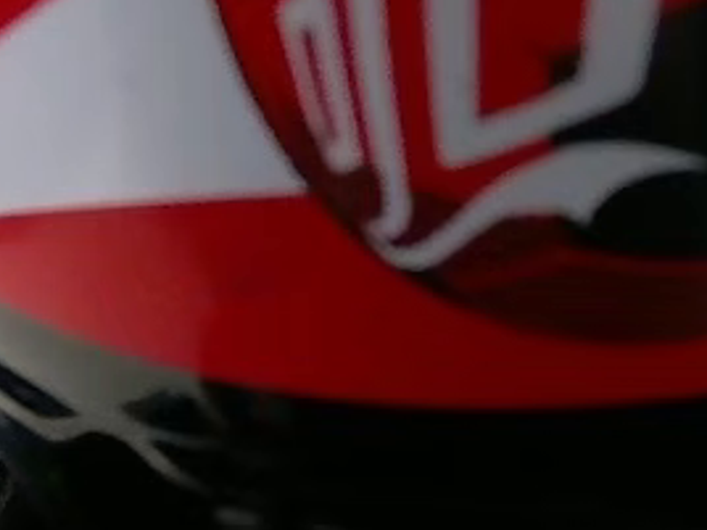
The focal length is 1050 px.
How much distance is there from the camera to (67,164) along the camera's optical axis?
0.049 m

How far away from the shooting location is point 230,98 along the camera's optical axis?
4.5 centimetres

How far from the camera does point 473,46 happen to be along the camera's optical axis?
42 mm

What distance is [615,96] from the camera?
4.3 cm

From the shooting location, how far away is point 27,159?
0.163 ft

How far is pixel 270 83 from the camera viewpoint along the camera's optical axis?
0.044 metres

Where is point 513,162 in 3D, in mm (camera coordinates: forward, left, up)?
(45, -7, 4)

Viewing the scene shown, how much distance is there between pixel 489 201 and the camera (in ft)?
0.152

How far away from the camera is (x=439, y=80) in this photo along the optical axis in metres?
0.043

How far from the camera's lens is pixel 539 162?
4.5 centimetres
